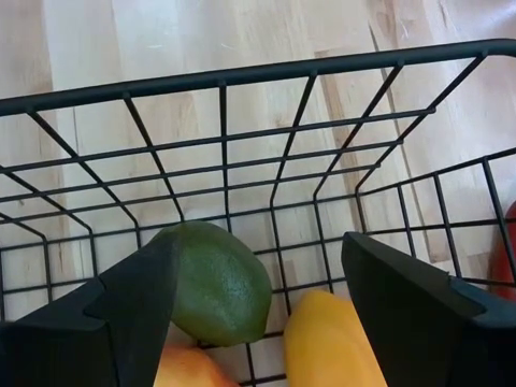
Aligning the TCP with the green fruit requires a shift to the left.
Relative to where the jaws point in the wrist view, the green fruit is 51 mm down.
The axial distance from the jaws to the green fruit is 41 mm.
